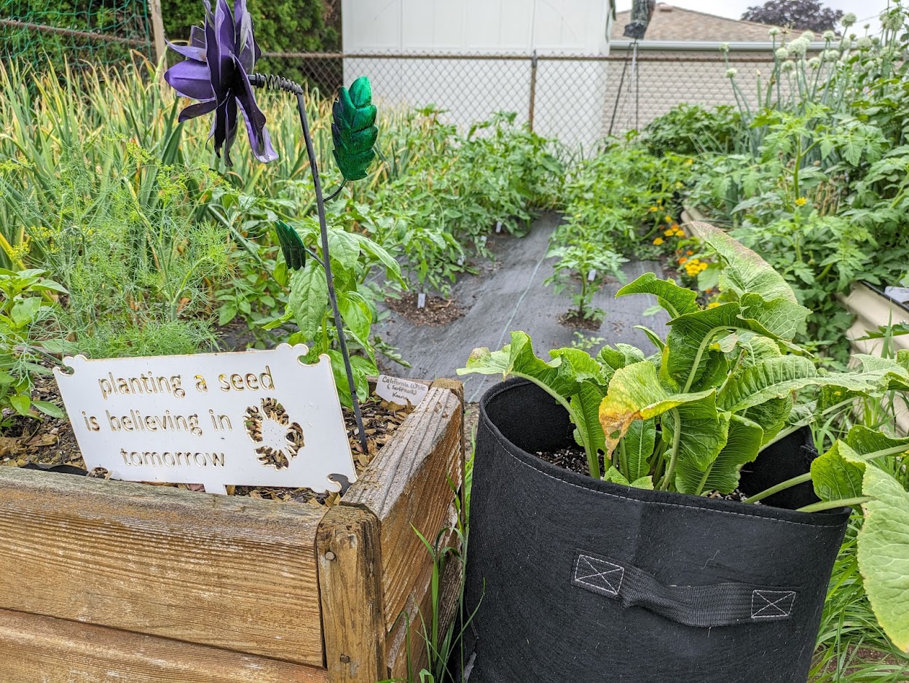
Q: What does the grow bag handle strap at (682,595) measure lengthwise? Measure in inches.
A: 7.7
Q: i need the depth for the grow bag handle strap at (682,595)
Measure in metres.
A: 0.726
